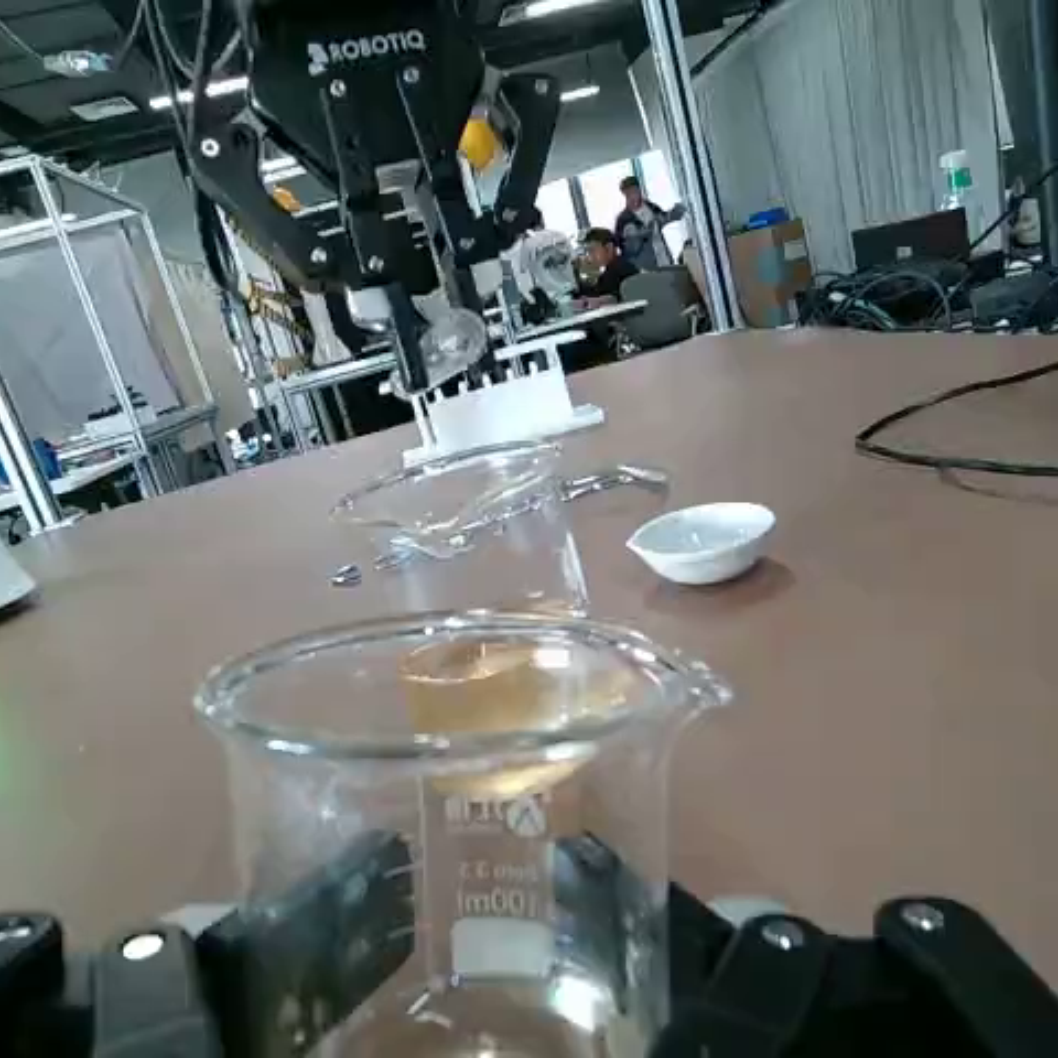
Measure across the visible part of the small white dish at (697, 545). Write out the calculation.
Actual span ≈ 6.5 cm
Opposite edges: (627, 543), (763, 543)
Apparent span = 763 - 627 = 136 px
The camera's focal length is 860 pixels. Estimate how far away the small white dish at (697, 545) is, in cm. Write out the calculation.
Distance = focal length * actual span / apparent span = 860 * 6.5 / 136 = 41.1 cm
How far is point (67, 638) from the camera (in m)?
0.63
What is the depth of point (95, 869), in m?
0.30
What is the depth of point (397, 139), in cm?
31.4
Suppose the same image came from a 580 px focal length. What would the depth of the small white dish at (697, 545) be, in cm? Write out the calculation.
Distance = focal length * actual span / apparent span = 580 * 6.5 / 136 = 27.7 cm
